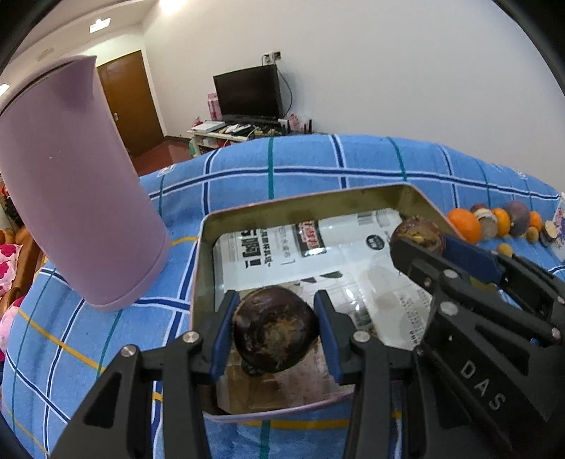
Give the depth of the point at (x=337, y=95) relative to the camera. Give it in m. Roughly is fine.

Depth: 1.13 m.

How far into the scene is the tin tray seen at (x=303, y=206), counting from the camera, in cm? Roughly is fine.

Approximately 19 cm.

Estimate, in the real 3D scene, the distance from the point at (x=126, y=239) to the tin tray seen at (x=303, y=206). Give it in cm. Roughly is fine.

Somewhere around 16 cm.

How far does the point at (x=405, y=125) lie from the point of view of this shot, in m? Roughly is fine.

0.96 m, roughly.

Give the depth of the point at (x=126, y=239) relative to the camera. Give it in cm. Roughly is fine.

It's 16 cm away.

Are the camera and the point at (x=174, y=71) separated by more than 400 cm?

No

